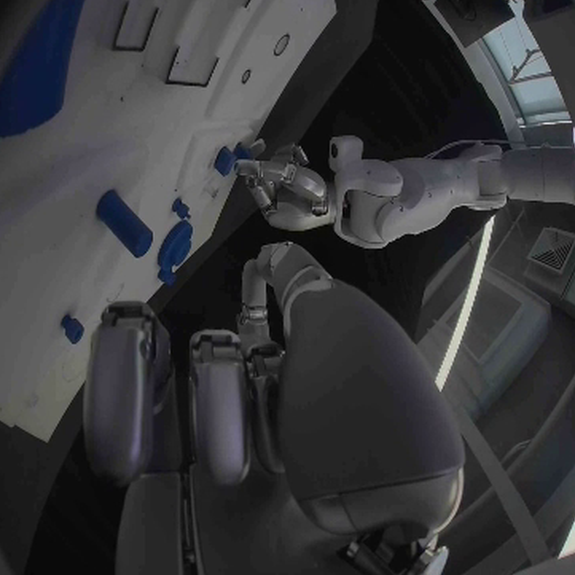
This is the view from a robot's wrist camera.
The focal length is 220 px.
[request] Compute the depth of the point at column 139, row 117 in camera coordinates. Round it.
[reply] 4 inches
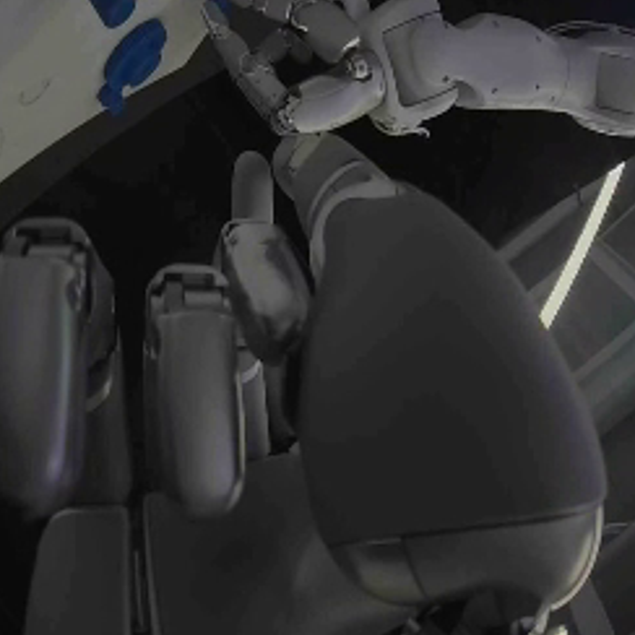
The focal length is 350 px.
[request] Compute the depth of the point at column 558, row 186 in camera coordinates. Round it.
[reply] 50 inches
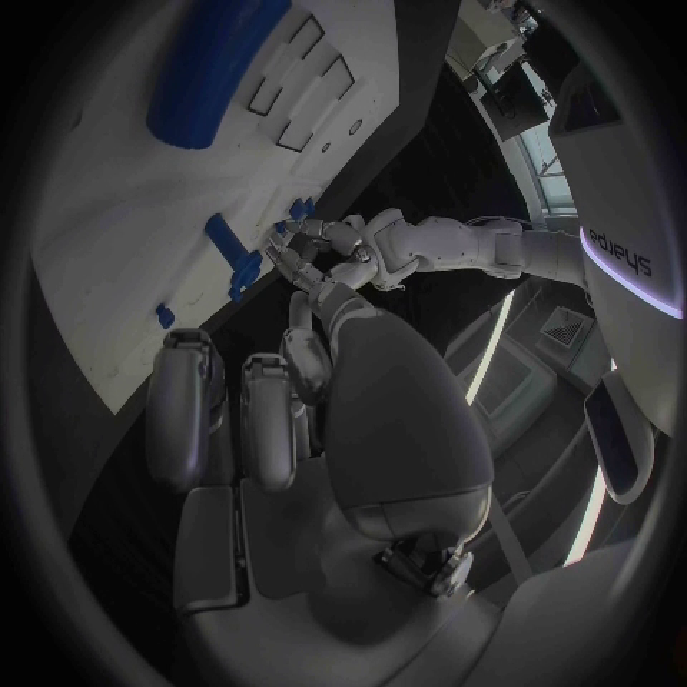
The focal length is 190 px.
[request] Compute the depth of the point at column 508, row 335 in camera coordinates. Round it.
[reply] 80 inches
